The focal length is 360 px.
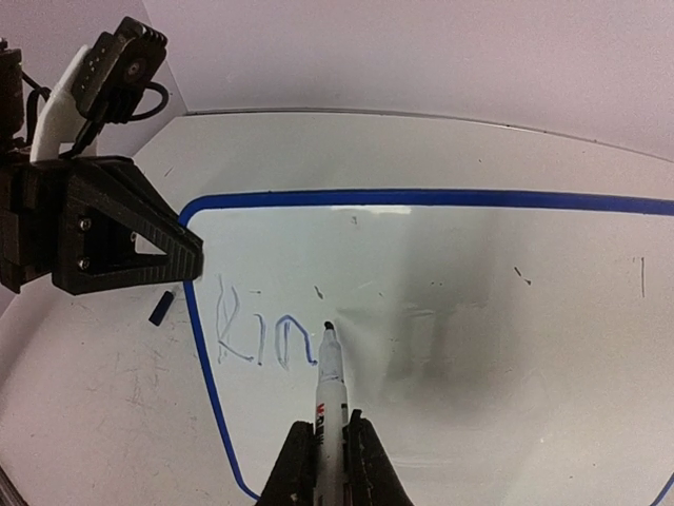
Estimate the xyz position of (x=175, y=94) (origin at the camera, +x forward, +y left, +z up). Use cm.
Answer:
(74.0, 35.9, 37.2)

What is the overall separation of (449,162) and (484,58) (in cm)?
18.7

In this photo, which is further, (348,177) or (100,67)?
(348,177)

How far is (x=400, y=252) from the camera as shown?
0.475 ft

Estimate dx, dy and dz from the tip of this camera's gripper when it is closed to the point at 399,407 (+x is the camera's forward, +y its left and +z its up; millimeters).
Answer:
(74, -33, -25)

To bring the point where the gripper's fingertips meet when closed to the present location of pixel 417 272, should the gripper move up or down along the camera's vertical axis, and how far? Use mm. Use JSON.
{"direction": "up", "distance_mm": 44}

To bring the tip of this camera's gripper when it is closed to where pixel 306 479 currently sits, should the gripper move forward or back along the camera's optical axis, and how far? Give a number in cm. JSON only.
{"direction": "back", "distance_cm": 2.0}

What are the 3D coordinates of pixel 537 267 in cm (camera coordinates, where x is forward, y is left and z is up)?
(13.5, -8.7, -0.6)

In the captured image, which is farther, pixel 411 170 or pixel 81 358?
pixel 411 170

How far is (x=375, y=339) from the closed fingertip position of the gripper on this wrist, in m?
0.069

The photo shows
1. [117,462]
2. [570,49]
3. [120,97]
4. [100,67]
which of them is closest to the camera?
[100,67]

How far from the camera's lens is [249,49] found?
0.594 meters

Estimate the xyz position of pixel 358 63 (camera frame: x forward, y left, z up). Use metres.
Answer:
(0.549, -0.049, 0.317)

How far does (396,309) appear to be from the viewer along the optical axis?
0.501 ft

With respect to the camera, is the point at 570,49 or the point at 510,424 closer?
the point at 510,424

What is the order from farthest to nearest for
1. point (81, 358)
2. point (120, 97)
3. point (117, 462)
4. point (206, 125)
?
point (206, 125), point (81, 358), point (117, 462), point (120, 97)

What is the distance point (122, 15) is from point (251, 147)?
1.385 feet

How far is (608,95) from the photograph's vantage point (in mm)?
396

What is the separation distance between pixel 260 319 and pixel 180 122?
2.259 feet

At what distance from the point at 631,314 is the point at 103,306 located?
508 millimetres

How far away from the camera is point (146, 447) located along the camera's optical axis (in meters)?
0.272

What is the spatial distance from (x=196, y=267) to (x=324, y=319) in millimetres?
66

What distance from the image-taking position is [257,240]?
0.157 meters

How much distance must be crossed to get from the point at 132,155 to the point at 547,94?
777 mm

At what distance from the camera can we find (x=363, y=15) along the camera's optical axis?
0.473m

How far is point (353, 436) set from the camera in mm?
82

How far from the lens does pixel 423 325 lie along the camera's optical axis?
15.2cm
